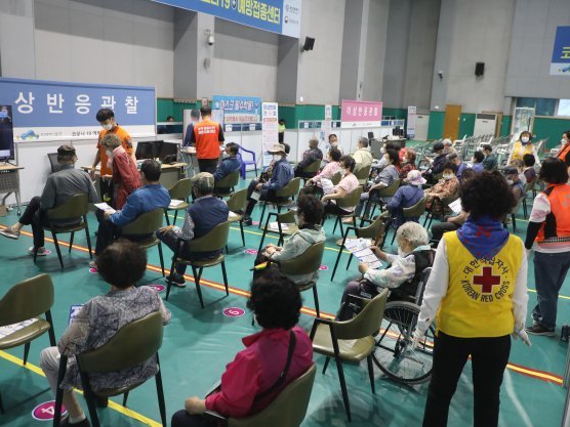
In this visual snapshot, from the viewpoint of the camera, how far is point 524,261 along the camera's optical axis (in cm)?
217

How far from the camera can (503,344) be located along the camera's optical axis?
216cm

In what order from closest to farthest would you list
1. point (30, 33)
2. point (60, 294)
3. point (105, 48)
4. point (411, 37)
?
point (60, 294)
point (30, 33)
point (105, 48)
point (411, 37)

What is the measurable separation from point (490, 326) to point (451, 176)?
4.71m

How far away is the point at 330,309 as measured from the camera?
431 cm

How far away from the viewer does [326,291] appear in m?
4.72

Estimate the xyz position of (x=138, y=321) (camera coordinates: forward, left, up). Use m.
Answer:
(2.23, 0.66, -0.49)

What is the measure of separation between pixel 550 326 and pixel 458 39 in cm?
1897

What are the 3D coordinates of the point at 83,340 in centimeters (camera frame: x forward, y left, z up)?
(218, 89, -57)

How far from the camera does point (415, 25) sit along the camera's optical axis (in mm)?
21735

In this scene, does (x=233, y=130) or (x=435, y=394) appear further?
(x=233, y=130)

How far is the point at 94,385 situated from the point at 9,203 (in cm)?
580

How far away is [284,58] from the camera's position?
16.2 metres

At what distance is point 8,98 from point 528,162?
7.44 meters

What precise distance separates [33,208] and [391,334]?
146 inches

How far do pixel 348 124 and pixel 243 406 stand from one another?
12610 mm

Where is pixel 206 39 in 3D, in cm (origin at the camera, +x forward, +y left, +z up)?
(1235, 198, 442)

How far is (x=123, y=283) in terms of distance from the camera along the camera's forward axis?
2296 millimetres

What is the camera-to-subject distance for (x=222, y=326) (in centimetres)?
392

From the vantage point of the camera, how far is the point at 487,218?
6.86 feet

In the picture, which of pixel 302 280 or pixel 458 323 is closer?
pixel 458 323

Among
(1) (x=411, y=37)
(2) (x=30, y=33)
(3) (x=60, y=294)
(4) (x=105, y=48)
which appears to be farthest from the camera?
(1) (x=411, y=37)

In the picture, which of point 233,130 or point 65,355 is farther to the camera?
point 233,130
